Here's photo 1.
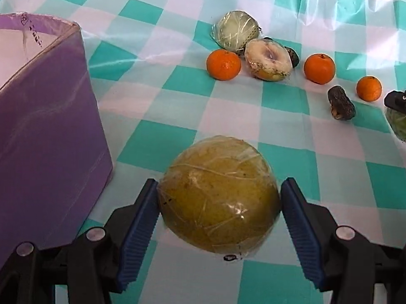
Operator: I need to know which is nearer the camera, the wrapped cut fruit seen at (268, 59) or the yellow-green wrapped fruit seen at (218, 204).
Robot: The yellow-green wrapped fruit
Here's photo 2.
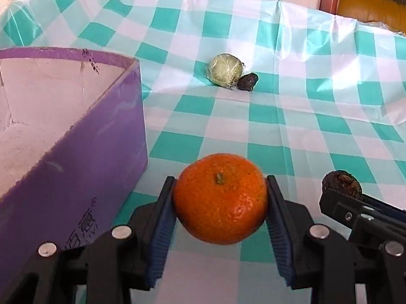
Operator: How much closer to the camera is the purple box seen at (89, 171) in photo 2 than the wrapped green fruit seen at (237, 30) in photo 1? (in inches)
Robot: 8 inches
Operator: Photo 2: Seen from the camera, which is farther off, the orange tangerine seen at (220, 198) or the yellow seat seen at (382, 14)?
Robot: The yellow seat
